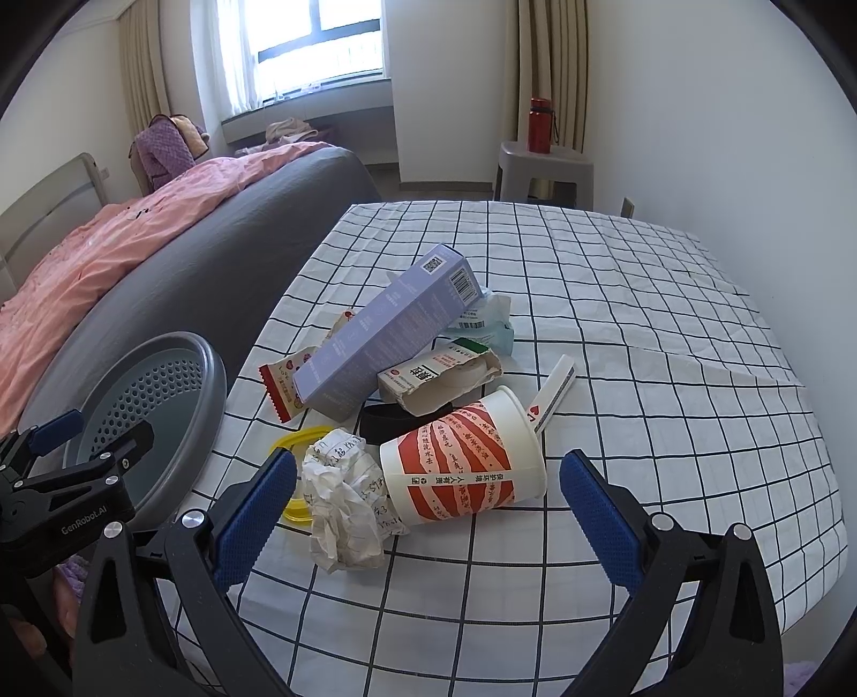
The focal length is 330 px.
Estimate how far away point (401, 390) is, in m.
0.208
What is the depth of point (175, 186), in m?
0.795
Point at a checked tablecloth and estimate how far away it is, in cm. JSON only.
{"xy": [669, 333], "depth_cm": 29.4}
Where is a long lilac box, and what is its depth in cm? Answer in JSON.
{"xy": [386, 333], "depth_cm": 21.8}
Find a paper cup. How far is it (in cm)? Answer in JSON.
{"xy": [463, 464], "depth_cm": 15.9}
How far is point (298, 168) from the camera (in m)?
0.786
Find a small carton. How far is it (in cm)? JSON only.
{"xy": [434, 375], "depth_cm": 21.7}
